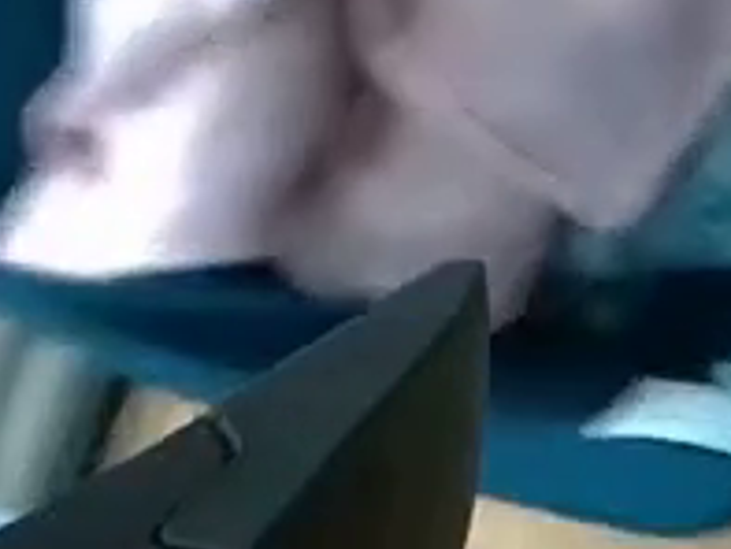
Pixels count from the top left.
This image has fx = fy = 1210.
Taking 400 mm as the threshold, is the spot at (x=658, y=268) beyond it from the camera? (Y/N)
N
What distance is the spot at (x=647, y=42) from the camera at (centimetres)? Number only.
25.9
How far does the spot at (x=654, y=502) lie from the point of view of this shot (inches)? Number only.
7.7
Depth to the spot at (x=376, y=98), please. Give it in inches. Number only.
11.2
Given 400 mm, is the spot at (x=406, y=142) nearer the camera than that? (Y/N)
Y
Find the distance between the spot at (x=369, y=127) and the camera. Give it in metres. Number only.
0.287
